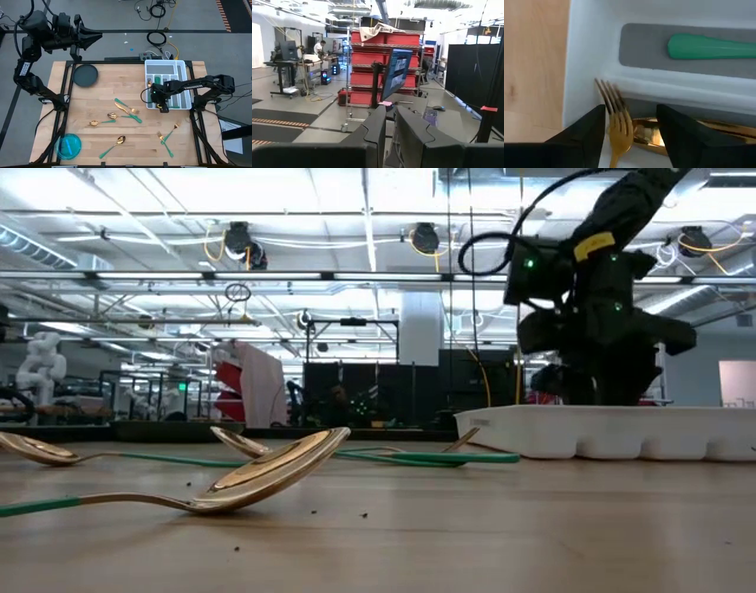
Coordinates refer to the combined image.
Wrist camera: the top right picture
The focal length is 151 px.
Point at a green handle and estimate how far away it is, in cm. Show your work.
Pixel: (718, 46)
Edge pixels: (715, 38), (715, 58)
Size in pixels = 58 - 38 = 20 px
Physical size ≈ 1.3 cm
Distance = focal length · physical size / size in pixels = 151 · 1.3 / 20 = 9.8 cm
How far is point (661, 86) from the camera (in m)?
0.10
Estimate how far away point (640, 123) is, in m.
0.11
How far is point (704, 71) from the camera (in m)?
0.10
